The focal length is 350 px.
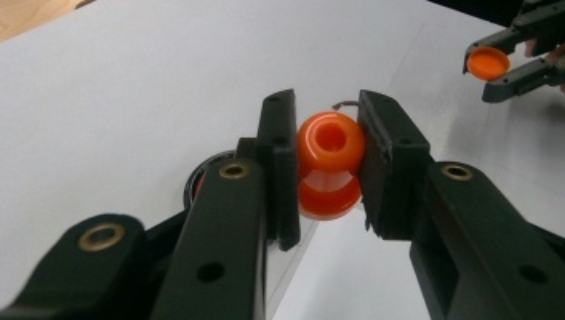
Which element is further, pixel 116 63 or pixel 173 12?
pixel 173 12

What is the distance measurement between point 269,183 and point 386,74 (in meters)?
0.28

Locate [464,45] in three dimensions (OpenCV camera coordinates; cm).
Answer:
(20.7, -13.0, 37.7)

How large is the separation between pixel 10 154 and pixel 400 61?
0.33 meters

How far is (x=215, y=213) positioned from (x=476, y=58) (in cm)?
24.4

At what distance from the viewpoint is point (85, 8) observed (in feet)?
1.11

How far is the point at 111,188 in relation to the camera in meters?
0.22

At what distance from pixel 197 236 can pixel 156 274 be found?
0.01 meters

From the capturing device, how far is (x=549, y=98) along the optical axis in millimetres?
335

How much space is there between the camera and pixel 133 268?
0.06m

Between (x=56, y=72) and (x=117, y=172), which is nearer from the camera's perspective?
(x=117, y=172)

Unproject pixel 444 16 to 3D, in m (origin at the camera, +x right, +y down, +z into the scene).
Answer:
(0.201, -0.178, 0.415)

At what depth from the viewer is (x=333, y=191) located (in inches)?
4.04

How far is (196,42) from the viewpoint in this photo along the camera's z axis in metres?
0.33

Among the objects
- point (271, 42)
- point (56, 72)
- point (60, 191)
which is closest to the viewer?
point (60, 191)

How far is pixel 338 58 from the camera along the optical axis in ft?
1.10

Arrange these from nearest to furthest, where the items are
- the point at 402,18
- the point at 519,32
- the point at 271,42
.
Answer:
the point at 519,32, the point at 271,42, the point at 402,18

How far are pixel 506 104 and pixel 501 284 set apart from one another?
0.34 meters

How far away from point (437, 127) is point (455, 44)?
0.15 metres

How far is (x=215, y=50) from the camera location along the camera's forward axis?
32.2 centimetres

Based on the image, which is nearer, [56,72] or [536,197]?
[536,197]

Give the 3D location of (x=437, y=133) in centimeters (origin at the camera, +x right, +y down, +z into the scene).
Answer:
(13.1, -2.2, 28.4)

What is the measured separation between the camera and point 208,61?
1.016 feet
